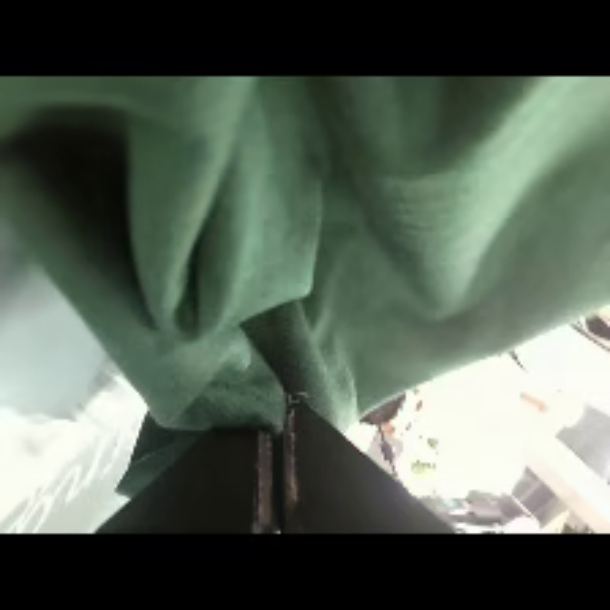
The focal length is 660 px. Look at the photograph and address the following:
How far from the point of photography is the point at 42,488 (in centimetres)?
18.0

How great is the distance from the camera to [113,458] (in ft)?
0.696

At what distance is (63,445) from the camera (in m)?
0.178

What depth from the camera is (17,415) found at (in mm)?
150

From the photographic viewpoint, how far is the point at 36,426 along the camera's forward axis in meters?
0.160

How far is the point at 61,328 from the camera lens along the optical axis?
0.145 meters

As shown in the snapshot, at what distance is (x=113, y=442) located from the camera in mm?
205

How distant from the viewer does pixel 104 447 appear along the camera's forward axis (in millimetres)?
202

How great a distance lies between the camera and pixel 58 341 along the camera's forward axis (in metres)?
0.147
